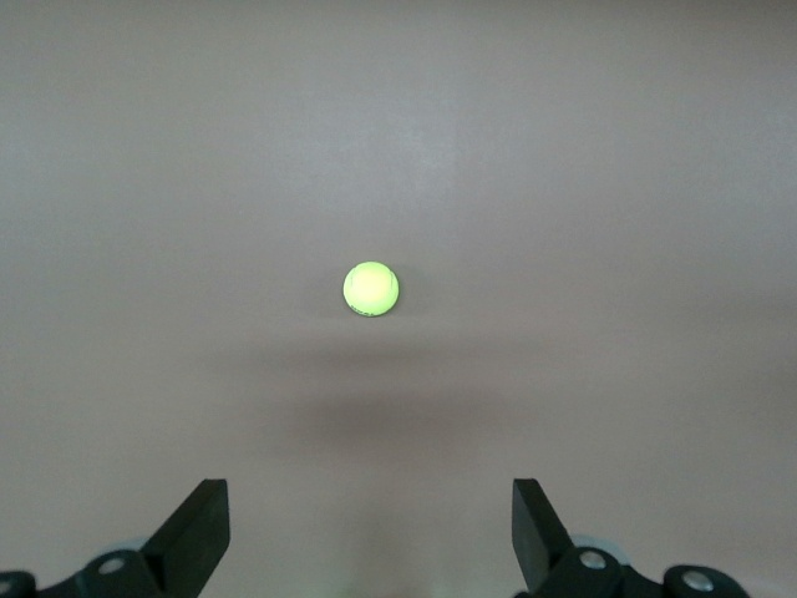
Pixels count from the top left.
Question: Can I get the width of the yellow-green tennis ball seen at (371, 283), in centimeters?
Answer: Maybe 6.6 cm.

